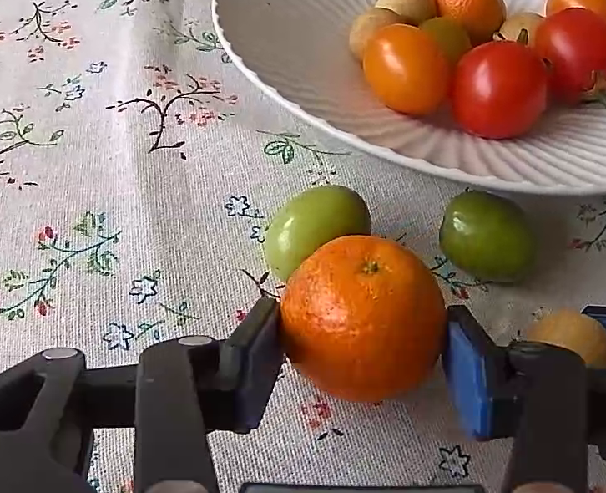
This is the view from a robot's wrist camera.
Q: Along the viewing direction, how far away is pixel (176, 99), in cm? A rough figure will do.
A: Its depth is about 23 cm.
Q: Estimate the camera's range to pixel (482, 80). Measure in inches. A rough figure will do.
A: Roughly 8 in.
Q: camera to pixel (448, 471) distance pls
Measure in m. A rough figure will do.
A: 0.15 m or so.
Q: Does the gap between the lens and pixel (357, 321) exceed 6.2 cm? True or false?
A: true
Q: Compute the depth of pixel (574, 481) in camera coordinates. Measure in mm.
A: Approximately 62 mm.
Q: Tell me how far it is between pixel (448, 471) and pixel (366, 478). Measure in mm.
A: Best guess: 21 mm.
